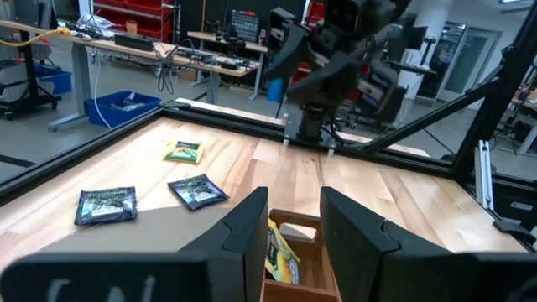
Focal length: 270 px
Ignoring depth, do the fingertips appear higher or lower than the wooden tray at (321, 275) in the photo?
higher
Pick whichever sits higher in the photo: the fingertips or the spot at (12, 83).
the spot at (12, 83)
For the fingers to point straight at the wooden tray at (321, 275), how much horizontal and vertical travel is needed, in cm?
4.2 right, then 16.0 down
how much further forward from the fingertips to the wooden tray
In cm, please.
12.5
